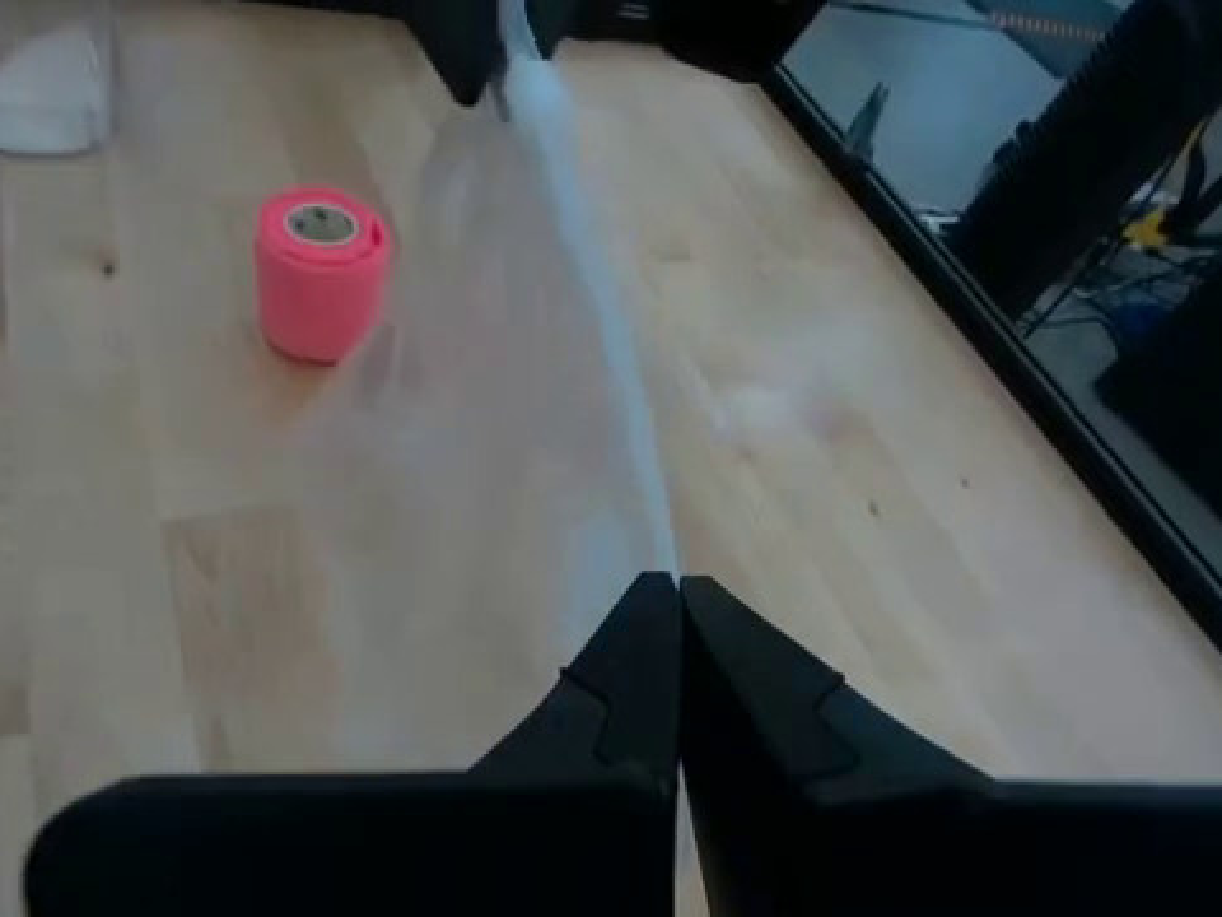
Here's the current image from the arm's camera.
<question>Need the roll's length.</question>
<answer>7.2cm</answer>
<question>For a 3cm opening, is the roll narrow enough? (yes/no)</question>
<answer>no</answer>
<question>Find the distance between the roll and the camera.</question>
<answer>33.8cm</answer>
